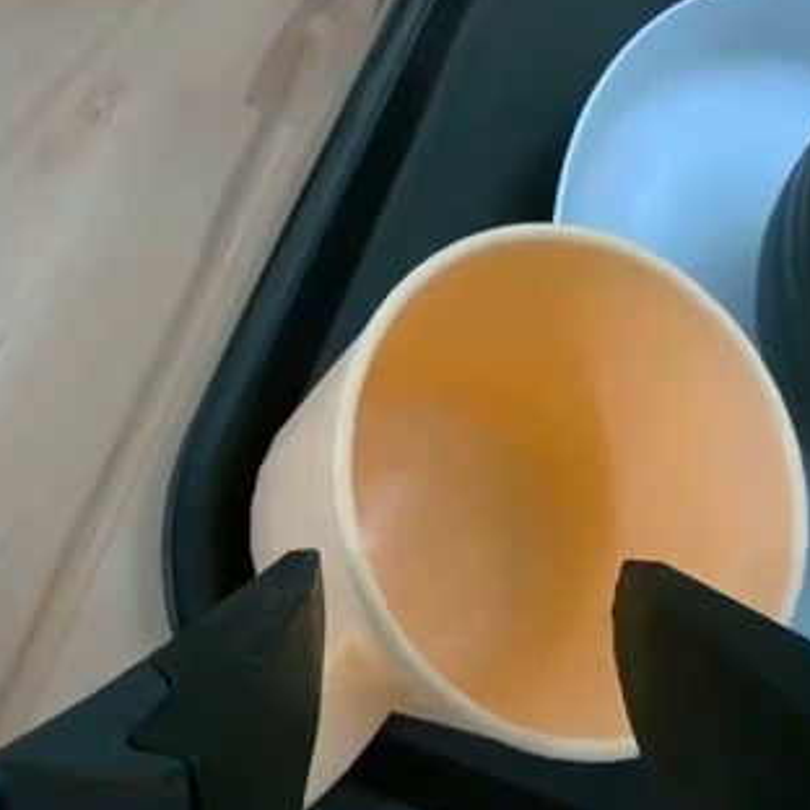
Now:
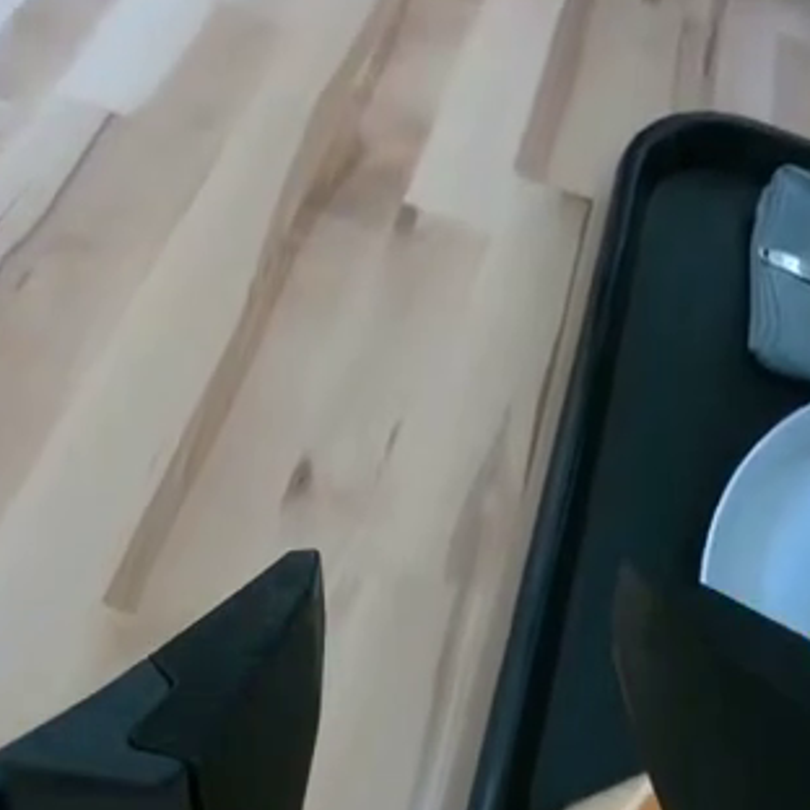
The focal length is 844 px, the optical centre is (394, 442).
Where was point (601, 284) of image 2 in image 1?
out of view
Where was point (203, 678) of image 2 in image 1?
on the gripper
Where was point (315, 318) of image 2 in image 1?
out of view
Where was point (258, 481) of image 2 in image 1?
out of view
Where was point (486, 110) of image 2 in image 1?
out of view
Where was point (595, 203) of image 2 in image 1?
out of view
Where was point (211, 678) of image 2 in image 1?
on the gripper
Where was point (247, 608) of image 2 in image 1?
on the gripper
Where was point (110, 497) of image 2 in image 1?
out of view
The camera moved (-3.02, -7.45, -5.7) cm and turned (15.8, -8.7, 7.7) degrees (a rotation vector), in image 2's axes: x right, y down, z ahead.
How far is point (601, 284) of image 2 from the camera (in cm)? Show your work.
Match in image 1: out of view, so can't triangulate
Depth ≈ 37.3 cm
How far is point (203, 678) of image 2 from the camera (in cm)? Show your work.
Match in image 1: it moves with the camera, so can't triangulate
Depth ≈ 7.0 cm
